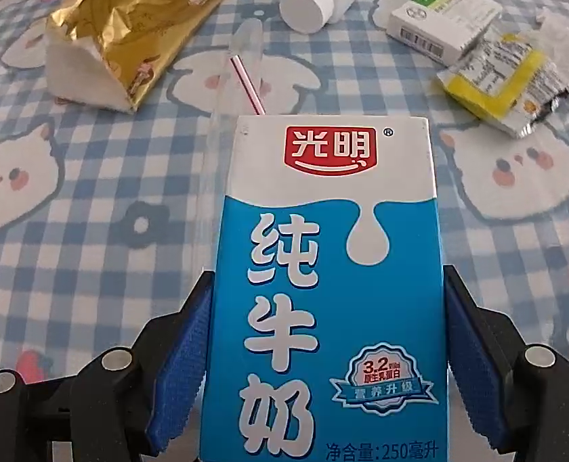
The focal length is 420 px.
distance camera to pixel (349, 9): 31 cm.
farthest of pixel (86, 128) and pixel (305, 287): Pixel (86, 128).
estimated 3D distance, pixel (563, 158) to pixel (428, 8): 15 cm.
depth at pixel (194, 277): 20 cm.
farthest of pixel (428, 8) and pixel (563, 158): Pixel (428, 8).
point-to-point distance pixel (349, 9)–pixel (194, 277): 25 cm.
